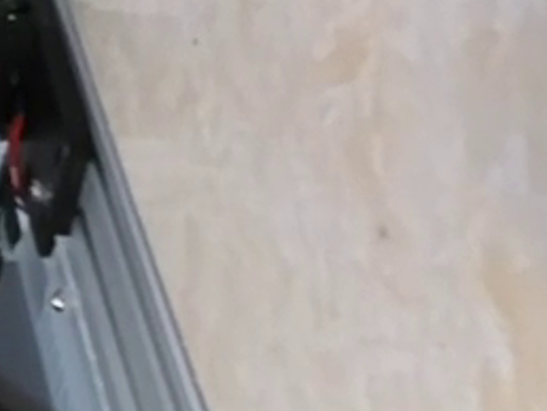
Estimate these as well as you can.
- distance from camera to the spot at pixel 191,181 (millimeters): 335
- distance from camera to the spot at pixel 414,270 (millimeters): 220
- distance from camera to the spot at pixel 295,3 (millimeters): 272
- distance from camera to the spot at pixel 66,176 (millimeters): 438
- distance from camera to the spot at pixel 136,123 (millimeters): 387
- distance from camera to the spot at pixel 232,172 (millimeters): 307
